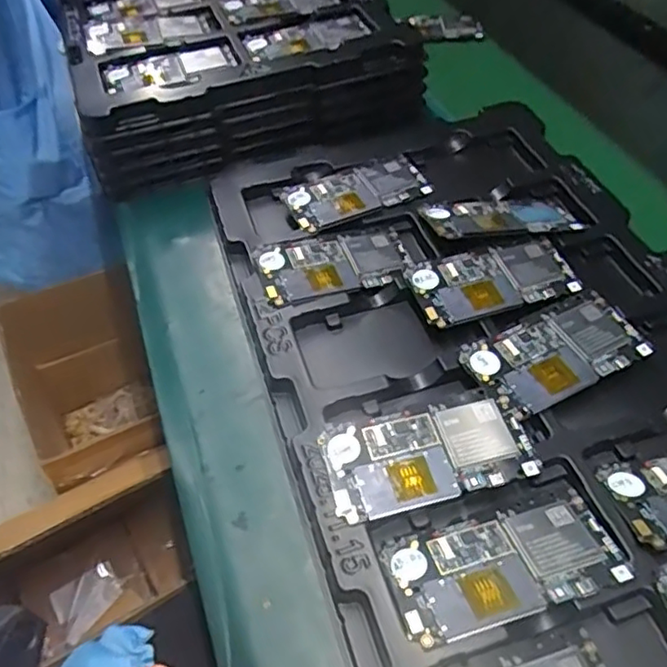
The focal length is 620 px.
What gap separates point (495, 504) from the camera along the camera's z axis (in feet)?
1.241

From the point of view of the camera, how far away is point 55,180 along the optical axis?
108.5 cm

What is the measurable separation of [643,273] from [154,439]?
26.36 inches

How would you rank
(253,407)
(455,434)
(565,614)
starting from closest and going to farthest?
(565,614)
(455,434)
(253,407)

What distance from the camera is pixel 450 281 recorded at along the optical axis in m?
0.482

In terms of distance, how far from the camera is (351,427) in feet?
1.299

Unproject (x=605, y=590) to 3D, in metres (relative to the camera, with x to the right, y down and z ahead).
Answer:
(0.144, 0.136, 0.330)

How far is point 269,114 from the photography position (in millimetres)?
598

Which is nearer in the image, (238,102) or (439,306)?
(439,306)

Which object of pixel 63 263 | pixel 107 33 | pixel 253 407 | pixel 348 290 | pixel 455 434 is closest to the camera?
pixel 455 434

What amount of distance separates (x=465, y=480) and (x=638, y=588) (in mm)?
104

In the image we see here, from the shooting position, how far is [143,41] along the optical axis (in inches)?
25.43

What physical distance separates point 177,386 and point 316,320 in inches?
4.46

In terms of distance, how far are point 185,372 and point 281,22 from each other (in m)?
0.420

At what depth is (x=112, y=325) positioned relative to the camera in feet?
3.817

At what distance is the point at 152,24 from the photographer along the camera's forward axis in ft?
2.164

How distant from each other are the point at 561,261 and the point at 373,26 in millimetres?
336

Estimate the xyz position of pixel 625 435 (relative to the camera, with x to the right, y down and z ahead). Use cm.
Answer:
(19.2, 6.7, 41.0)

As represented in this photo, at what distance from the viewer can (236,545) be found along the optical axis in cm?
38.6

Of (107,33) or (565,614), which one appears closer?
(565,614)

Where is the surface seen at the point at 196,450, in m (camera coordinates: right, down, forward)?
(-0.093, 0.079, 0.423)

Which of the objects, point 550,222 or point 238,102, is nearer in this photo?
point 550,222

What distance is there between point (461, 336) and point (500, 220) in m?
0.135
